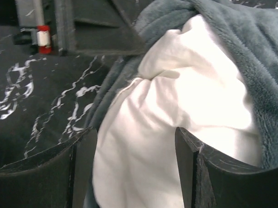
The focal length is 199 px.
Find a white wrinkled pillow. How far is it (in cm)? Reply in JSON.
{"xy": [165, 110], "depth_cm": 14.9}
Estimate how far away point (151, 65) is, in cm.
18.0
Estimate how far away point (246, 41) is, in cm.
15.3
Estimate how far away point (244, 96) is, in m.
0.14
